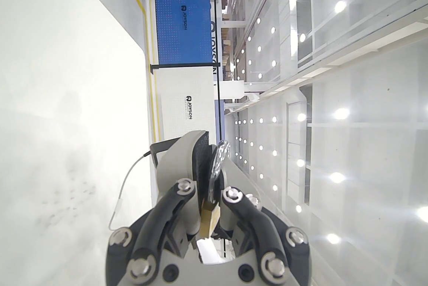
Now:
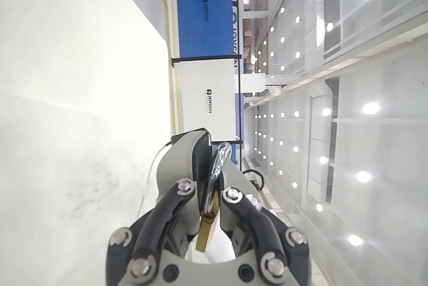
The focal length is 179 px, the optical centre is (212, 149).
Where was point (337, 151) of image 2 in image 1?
[313, 154]
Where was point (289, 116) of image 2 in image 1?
[267, 121]
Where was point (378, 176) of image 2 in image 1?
[351, 176]
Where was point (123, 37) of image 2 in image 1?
[99, 46]
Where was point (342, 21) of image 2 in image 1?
[314, 32]
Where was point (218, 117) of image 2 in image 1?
[198, 123]
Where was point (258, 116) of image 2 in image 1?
[238, 121]
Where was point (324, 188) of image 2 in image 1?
[302, 190]
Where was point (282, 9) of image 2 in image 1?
[258, 20]
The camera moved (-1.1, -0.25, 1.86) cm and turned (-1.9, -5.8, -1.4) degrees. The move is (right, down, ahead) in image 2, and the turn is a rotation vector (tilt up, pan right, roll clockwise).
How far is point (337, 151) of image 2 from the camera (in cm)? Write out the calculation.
Same point in image 1: (313, 154)
Lens distortion: small
Corrected for the turn = (313, 154) rotated by (1.9, 5.8, 1.4) degrees = (338, 151)
Shift in x = 338 − 337 = 1 px, too small to triangulate
Depth by eye ≈ 695.6 cm
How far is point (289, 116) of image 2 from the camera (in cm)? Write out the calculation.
Same point in image 1: (267, 121)
Lens distortion: small
Corrected for the turn = (267, 121) rotated by (1.9, 5.8, 1.4) degrees = (289, 115)
Shift in y = 115 − 116 = -1 px, too small to triangulate
Depth by eye ≈ 898.5 cm
